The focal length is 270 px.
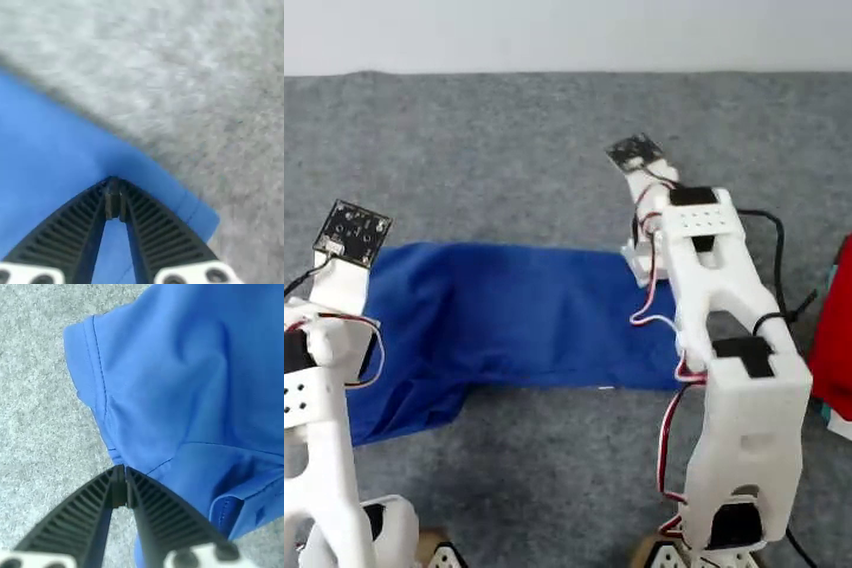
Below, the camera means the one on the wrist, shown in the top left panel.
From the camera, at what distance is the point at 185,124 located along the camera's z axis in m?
0.121

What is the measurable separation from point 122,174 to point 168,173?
21 millimetres

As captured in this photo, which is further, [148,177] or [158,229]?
[148,177]

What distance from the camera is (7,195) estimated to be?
0.116 m

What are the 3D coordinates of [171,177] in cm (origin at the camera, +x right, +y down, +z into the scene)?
(1.4, 1.6, 12.3)

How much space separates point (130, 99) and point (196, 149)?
3.8 centimetres

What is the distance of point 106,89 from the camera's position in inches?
4.53

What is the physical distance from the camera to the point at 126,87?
11.5 centimetres

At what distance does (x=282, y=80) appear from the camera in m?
0.120

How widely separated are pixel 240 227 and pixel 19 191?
10.6 centimetres

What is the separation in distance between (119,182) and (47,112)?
1.68 inches

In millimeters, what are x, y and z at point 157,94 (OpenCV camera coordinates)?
(7, -21, 117)

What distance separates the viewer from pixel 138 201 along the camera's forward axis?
11.0 centimetres

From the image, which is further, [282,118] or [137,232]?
[282,118]

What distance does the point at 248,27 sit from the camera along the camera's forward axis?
0.374 feet

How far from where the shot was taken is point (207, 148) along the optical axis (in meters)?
0.124

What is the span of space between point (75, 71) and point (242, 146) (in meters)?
0.082

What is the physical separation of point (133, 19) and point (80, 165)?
2.57 inches

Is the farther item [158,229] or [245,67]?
[245,67]

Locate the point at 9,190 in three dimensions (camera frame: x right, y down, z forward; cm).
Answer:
(-5.7, 2.1, 11.5)

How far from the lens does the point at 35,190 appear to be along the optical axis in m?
0.116
